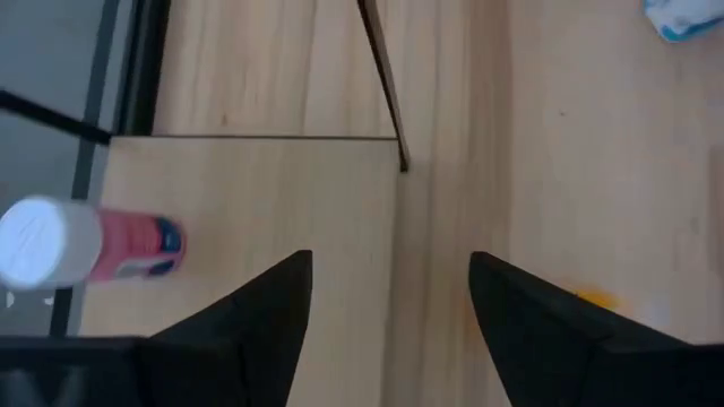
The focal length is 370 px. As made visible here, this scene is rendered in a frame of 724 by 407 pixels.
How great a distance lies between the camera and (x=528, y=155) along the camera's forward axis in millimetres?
236

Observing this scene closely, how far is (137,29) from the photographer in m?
0.290

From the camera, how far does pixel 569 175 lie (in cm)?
23.0

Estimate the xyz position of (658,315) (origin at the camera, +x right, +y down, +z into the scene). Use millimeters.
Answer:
(171, 63, 210)

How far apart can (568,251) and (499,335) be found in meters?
0.163

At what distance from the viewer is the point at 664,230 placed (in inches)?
8.47

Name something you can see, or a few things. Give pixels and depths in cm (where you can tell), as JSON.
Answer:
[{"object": "orange bottle", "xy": [588, 296]}, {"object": "shelf", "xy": [250, 204], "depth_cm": 21.9}]

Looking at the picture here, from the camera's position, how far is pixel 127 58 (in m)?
0.287

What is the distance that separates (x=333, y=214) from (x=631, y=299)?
0.183 metres

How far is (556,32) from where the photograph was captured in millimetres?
243

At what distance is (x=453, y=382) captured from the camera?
0.744 ft

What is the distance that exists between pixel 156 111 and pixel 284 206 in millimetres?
166

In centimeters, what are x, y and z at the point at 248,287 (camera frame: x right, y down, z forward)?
(-2.5, 1.7, 7.9)

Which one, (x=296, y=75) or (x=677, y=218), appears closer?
(x=677, y=218)

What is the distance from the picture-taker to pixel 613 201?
222mm

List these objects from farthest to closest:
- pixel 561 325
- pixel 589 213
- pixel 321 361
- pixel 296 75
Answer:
pixel 296 75
pixel 589 213
pixel 321 361
pixel 561 325

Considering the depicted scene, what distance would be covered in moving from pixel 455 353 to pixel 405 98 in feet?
0.565
